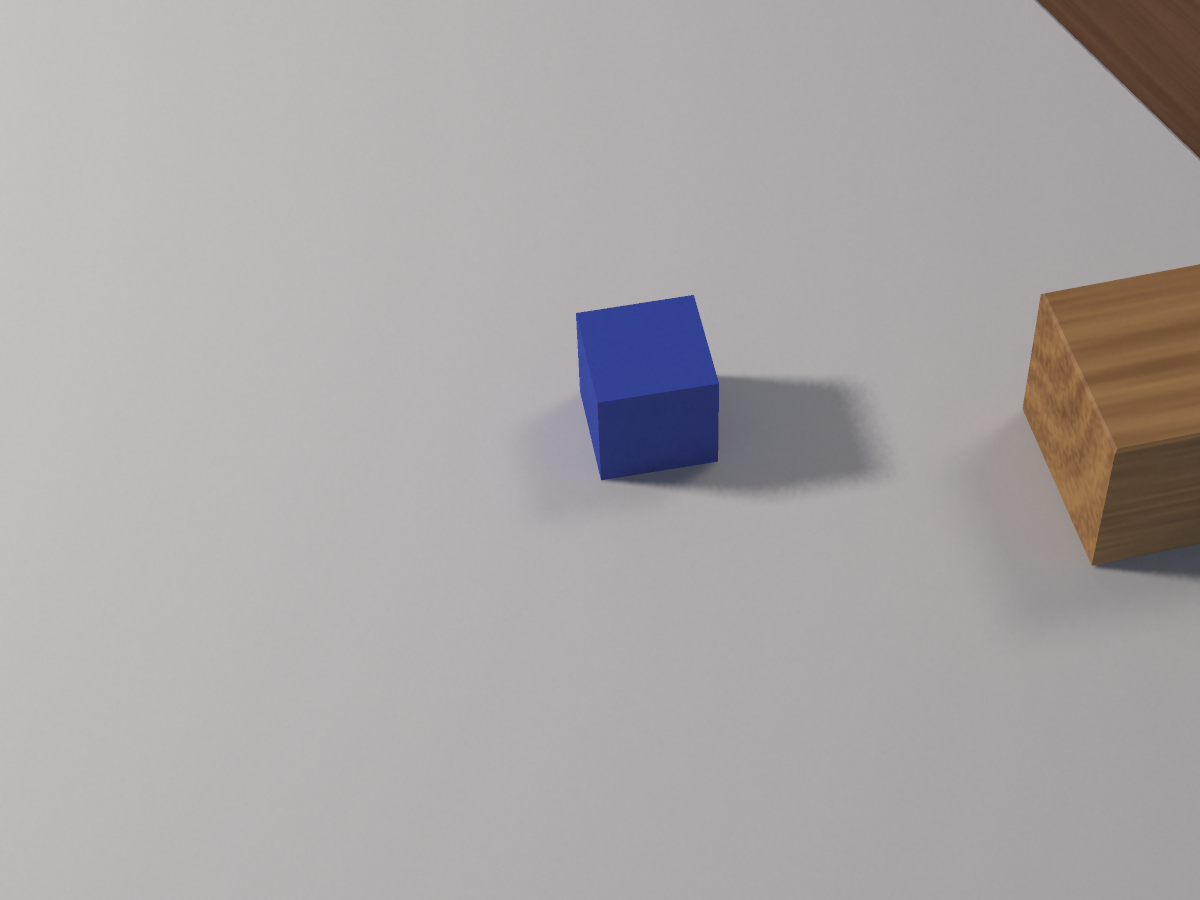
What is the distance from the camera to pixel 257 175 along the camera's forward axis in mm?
468

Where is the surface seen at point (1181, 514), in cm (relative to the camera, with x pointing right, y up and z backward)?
(9.4, -1.0, -39.8)

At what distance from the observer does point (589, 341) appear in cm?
41.2

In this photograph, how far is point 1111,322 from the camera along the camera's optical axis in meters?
0.398

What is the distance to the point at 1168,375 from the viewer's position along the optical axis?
391 mm

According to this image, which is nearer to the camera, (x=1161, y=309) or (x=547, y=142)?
(x=1161, y=309)

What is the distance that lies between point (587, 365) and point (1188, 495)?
10.0cm

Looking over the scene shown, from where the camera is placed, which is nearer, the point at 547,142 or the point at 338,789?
the point at 338,789

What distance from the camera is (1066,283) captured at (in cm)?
44.5

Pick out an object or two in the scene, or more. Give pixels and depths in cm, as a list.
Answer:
- cube (648, 387): 40.5 cm

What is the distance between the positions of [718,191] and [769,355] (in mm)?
42

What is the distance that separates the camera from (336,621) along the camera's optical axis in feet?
1.318

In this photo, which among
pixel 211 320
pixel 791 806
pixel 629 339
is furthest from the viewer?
pixel 211 320

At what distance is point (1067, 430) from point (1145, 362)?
18 millimetres

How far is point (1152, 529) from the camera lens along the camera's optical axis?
0.400m

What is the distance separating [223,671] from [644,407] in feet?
0.265

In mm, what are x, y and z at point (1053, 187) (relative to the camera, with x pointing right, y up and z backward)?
(85, 49, -460)

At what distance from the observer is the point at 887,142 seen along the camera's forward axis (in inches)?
18.47
